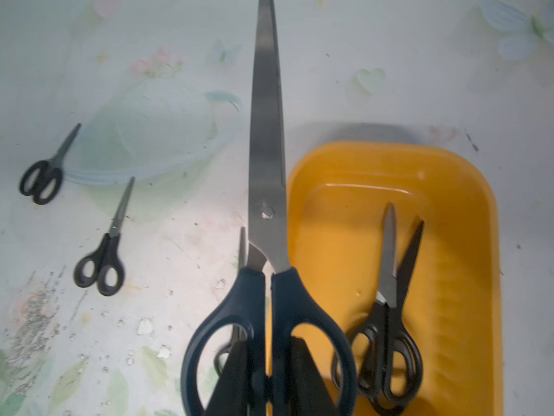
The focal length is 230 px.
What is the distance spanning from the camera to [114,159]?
311 mm

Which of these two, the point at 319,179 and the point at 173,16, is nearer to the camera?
the point at 319,179

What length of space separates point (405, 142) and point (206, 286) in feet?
0.911

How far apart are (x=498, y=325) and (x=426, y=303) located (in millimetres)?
65

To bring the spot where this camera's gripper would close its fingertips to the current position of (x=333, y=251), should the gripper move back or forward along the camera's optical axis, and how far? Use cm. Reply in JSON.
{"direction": "forward", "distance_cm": 16.5}

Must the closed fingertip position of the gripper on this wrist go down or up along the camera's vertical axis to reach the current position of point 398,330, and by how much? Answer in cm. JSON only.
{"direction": "down", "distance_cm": 5.3}

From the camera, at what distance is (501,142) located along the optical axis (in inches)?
10.78

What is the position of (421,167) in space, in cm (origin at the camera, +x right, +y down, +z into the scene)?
(13.5, -3.6, 23.1)

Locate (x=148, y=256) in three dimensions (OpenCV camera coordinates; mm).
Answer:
(-160, 56, 277)

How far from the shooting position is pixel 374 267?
25.2 cm

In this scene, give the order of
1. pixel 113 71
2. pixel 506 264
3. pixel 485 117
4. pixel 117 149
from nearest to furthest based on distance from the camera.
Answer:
pixel 506 264 → pixel 485 117 → pixel 117 149 → pixel 113 71

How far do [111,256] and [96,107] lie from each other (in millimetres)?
214

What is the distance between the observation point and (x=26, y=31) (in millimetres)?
384

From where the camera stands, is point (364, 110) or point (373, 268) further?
point (364, 110)

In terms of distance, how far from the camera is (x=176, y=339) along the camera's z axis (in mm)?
253

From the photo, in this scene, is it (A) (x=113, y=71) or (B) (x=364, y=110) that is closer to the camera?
(B) (x=364, y=110)

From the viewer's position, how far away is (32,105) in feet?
1.137

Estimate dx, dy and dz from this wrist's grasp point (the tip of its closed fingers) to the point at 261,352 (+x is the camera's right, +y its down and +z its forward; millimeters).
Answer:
(0, -5, -11)

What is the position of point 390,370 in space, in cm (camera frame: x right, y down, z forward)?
(10.0, 13.5, 21.2)

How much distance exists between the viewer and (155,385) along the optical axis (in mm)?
244

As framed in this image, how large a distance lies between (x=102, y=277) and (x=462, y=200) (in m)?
0.395

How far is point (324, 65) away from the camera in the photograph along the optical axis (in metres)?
0.315

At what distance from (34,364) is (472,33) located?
0.654 metres

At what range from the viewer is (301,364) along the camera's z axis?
0.075m

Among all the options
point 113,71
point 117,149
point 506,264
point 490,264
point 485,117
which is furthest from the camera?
point 113,71

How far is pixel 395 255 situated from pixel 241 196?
0.178 metres

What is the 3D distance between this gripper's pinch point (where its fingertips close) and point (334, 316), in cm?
17.3
